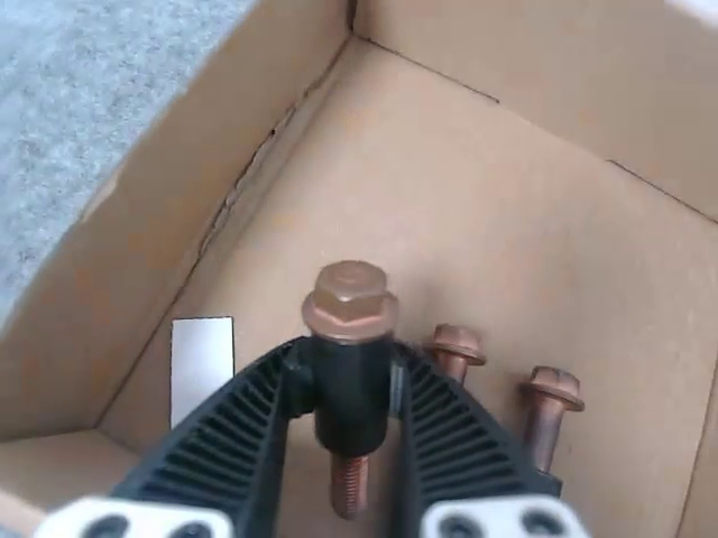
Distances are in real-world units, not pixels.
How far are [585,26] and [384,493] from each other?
16.2 centimetres

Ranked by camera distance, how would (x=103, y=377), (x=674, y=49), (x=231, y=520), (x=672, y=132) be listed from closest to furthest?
(x=231, y=520), (x=103, y=377), (x=674, y=49), (x=672, y=132)

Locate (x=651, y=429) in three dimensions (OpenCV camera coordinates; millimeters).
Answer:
(100, 57, 181)

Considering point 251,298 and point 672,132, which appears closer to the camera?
point 251,298

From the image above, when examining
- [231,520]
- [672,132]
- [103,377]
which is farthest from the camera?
[672,132]

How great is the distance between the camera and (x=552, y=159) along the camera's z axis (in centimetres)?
20.4

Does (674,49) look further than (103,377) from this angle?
Yes

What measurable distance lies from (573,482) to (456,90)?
0.493 ft

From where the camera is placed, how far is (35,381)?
0.111m

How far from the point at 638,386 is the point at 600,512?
0.047m

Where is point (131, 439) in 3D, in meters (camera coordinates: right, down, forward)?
(-0.069, 0.049, 0.146)

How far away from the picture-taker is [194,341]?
0.512 ft

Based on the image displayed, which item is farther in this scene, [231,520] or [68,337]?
[68,337]

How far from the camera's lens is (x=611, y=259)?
19.7 centimetres

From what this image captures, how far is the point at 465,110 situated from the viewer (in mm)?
201

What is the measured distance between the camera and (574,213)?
0.199 meters

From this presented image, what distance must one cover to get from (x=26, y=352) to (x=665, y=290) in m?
0.208

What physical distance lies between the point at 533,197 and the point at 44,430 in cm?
17.4

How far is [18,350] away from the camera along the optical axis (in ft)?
0.332

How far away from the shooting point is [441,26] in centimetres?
18.3

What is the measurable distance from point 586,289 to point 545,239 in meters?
0.024

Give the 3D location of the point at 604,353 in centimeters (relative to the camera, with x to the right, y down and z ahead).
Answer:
(8.5, 3.1, 18.5)

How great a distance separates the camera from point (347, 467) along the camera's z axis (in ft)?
0.407
